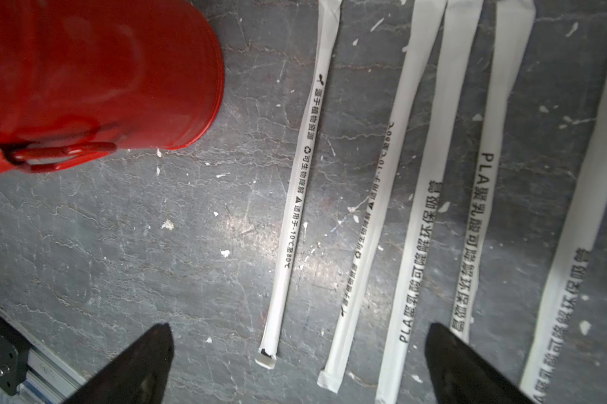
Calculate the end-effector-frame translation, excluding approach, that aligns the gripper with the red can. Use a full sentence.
Depth aside, aligning with the red can needs a move of 7.9 centimeters to the left and 8.3 centimeters up.
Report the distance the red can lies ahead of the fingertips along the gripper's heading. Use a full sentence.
The fingertips would come level with the red can after a forward move of 3.9 centimeters.
